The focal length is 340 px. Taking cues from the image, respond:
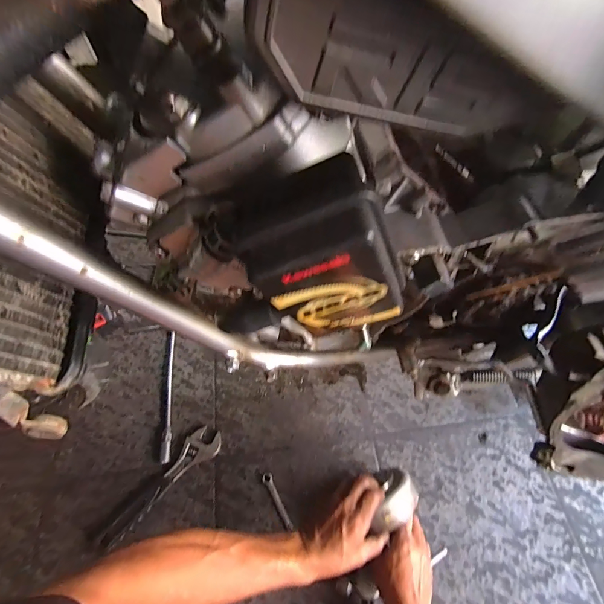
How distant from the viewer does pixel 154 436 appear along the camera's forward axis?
2.103 feet

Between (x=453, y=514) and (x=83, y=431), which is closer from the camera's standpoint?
(x=453, y=514)

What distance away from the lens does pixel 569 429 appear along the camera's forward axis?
337mm

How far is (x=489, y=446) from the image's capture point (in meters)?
0.631

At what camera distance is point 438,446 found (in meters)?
0.632

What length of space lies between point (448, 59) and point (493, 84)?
0.84 inches

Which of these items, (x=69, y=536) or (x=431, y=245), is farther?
(x=69, y=536)

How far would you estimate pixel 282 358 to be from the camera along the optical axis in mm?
388

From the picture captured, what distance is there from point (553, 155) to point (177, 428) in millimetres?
679

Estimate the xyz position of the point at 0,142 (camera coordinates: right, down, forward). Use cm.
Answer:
(-20.1, -10.7, 22.6)

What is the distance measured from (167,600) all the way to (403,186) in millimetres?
460

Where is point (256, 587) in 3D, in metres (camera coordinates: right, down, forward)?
(-0.054, 0.339, 0.401)

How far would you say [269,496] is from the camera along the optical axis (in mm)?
590

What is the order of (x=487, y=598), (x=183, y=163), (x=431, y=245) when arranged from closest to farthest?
(x=183, y=163)
(x=431, y=245)
(x=487, y=598)

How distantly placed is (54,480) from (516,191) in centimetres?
80.9

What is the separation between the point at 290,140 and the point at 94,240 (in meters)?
0.191

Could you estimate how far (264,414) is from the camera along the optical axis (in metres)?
0.664

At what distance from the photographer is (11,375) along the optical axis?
0.189m

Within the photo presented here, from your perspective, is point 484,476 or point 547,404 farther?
point 484,476

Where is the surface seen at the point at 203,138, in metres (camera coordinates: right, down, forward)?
(-0.049, -0.081, 0.168)

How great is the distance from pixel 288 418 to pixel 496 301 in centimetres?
47.4

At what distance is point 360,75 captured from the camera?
0.113 metres

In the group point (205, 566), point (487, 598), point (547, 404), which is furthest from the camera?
point (487, 598)
